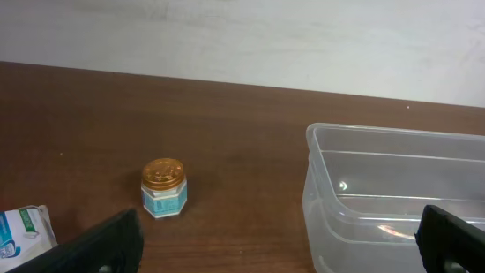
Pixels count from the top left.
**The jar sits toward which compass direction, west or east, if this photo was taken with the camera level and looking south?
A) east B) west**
A) east

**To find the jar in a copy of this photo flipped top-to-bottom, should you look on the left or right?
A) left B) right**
A) left

